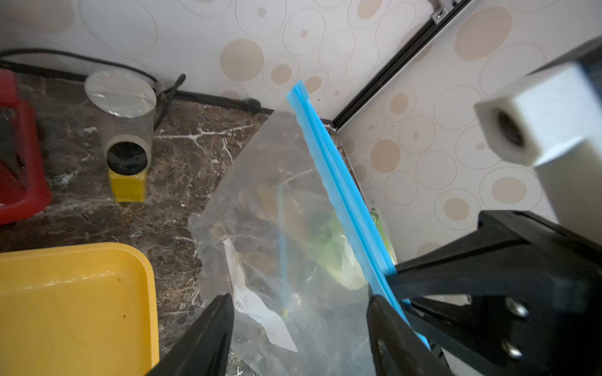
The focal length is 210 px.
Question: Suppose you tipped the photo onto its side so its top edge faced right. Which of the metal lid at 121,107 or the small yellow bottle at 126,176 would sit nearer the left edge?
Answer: the small yellow bottle

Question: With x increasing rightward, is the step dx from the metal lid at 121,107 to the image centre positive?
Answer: yes

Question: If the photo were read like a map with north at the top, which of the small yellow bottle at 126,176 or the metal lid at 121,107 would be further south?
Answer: the small yellow bottle

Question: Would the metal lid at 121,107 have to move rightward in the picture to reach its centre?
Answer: yes

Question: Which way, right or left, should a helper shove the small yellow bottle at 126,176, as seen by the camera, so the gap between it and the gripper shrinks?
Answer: right

